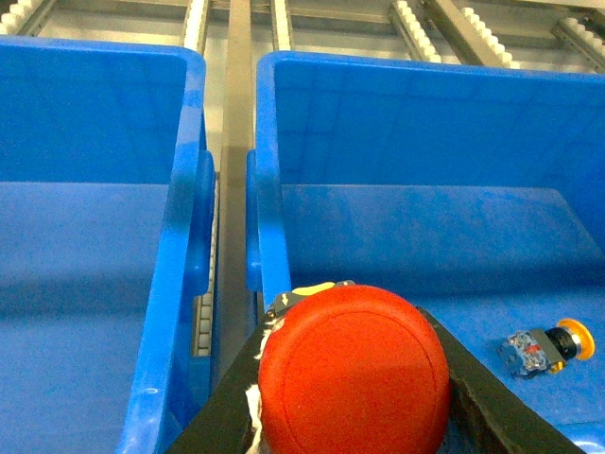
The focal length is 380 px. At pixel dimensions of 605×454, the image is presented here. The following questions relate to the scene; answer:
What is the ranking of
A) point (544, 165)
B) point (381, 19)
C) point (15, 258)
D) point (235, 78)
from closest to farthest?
point (15, 258) → point (544, 165) → point (235, 78) → point (381, 19)

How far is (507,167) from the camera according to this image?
1.550 feet

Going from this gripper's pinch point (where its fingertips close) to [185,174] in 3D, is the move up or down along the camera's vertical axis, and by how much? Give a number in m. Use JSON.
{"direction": "up", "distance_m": 0.063}

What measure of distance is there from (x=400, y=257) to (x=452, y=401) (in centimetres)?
35.7

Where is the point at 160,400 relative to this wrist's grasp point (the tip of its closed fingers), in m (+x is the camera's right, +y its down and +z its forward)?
(-0.070, 0.041, 0.052)

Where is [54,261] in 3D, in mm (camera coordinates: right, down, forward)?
(-243, 20, 360)

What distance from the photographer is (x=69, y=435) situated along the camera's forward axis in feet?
0.924

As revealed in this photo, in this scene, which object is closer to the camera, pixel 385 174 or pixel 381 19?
pixel 385 174

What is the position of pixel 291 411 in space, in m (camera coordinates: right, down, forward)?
(-0.004, 0.029, 0.065)

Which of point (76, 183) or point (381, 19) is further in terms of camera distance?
point (381, 19)

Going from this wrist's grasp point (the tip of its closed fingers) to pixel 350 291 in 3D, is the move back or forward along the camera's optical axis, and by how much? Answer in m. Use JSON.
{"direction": "back", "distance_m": 0.027}

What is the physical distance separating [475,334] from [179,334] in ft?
0.987

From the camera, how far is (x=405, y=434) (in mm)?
66

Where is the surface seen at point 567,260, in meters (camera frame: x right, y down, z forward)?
(0.295, 0.024, 0.451)

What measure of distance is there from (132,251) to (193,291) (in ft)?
0.640

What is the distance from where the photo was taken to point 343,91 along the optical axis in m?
0.352

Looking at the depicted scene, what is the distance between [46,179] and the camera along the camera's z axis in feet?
1.316

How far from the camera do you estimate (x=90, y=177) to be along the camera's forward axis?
15.87 inches

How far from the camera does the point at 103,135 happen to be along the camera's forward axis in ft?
1.180

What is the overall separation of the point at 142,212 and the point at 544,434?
40.5 cm

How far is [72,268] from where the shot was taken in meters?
0.358

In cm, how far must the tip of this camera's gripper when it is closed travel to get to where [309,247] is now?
30.9

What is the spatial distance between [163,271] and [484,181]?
0.427 m

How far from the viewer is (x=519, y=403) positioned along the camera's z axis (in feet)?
0.219

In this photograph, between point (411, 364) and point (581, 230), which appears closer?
point (411, 364)

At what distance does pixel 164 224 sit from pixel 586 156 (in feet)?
1.623

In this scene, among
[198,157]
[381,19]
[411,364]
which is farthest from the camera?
[381,19]
